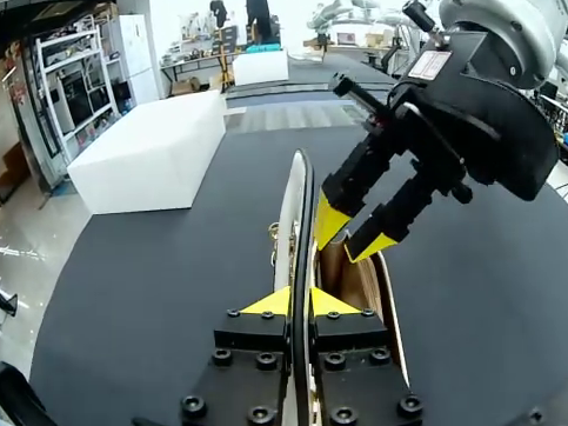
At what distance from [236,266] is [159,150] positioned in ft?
0.835

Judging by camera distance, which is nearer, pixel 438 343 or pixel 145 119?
pixel 438 343

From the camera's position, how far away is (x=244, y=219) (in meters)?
0.460

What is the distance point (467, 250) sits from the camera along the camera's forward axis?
0.346 metres

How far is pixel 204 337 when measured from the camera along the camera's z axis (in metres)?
0.291

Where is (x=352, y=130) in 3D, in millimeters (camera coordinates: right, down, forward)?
(211, -258, 726)

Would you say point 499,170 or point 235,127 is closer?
point 499,170

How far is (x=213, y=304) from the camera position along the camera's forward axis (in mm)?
329

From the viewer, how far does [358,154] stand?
0.535 feet

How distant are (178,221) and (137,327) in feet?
0.756

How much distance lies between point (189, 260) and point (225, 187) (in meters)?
0.203

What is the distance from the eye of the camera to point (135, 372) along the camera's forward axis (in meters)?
0.243

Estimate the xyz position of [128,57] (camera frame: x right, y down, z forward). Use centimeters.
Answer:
(-307.2, -293.3, 340.6)

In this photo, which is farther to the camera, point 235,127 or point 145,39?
point 145,39

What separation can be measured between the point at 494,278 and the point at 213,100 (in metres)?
0.787

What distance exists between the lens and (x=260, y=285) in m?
0.350

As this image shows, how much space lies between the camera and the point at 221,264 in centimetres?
38.3
